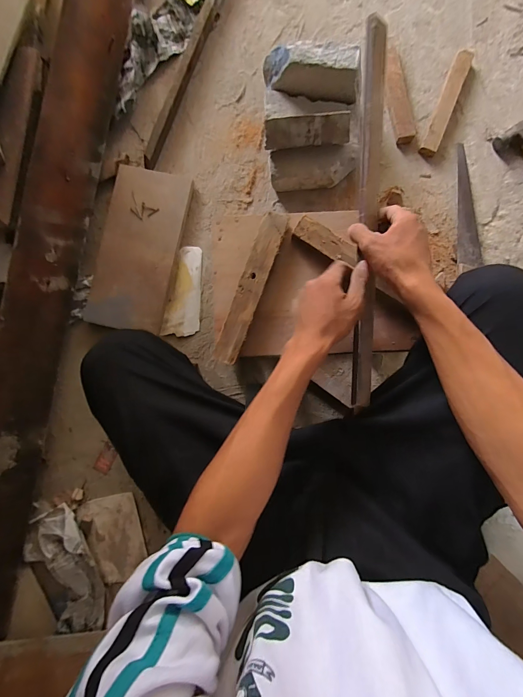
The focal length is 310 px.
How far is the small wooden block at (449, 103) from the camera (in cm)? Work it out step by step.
Edge pixels: (467, 49), (425, 157)
Actual size ≈ 25.7 cm
Size in pixels = sqrt((467 - 425)^2 + (157 - 49)^2) = 116 px
Depth = focal length * actual size / size in pixels = 310 * 25.7 / 116 = 68.7 cm
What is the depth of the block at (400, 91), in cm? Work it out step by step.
Edge pixels: (387, 47), (409, 144)
Actual size ≈ 22.0 cm
Size in pixels = sqrt((409 - 387)^2 + (144 - 47)^2) = 99 px
Depth = focal length * actual size / size in pixels = 310 * 22.0 / 99 = 68.9 cm
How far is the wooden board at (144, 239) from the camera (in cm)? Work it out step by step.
Edge pixels: (157, 171), (119, 329)
Actual size ≈ 37.5 cm
Size in pixels = sqrt((157 - 119)^2 + (329 - 171)^2) = 163 px
Depth = focal length * actual size / size in pixels = 310 * 37.5 / 163 = 71.3 cm
